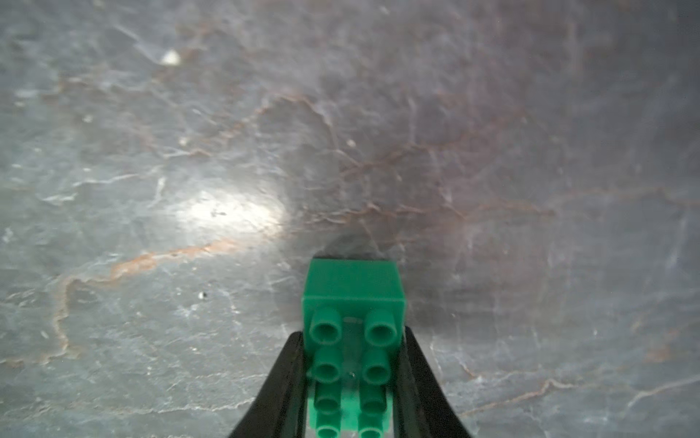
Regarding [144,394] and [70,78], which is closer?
[70,78]

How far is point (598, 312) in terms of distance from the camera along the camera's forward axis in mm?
102

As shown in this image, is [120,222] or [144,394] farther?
[144,394]

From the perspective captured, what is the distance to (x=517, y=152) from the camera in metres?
0.077

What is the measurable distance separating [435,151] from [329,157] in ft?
0.111

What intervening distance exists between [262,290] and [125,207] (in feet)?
0.182

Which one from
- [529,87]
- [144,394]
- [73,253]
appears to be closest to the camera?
[529,87]

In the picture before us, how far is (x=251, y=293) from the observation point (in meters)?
0.100

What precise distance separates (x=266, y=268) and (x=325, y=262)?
0.080ft

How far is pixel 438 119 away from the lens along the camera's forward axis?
0.074 m

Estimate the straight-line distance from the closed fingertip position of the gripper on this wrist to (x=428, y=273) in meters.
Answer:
0.043

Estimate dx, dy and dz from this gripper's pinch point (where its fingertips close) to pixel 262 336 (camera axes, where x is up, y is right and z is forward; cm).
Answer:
(-0.1, -3.8, 1.5)

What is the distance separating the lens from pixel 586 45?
0.066 metres

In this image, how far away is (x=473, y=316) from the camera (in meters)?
0.104

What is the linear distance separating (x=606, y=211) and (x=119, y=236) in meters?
0.175

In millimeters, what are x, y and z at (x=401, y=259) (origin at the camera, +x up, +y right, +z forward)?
(-17, 22, 93)

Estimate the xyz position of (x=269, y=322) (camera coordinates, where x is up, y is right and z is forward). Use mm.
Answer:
(-45, -33, 106)

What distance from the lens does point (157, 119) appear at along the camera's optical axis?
2.95 inches

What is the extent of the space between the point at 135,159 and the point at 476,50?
108mm

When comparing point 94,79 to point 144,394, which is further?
point 144,394

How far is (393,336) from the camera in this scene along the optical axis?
7.5 centimetres

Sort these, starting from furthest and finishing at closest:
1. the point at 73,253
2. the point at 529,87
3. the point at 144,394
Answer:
1. the point at 144,394
2. the point at 73,253
3. the point at 529,87

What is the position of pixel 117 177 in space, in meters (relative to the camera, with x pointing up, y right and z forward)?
(0.011, -0.076, 0.082)

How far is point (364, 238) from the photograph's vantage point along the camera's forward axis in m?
0.090

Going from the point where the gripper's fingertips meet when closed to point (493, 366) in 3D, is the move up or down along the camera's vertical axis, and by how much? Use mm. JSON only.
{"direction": "down", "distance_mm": 18}

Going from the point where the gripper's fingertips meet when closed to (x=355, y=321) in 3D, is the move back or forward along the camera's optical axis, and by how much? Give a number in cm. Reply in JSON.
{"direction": "back", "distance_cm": 1.8}

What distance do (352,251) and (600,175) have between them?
0.279 ft
